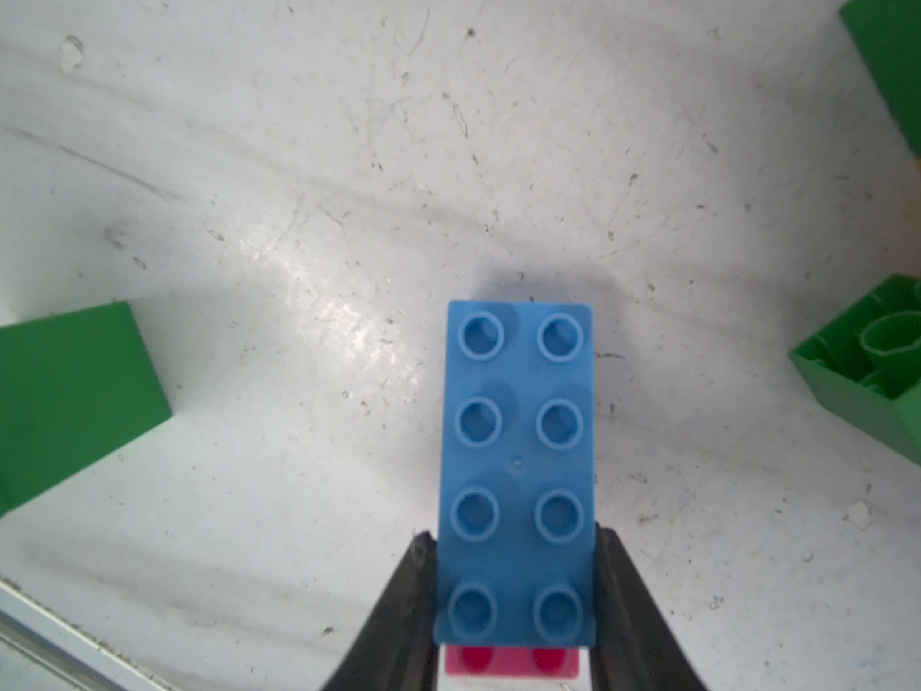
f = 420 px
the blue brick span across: 3.1 centimetres
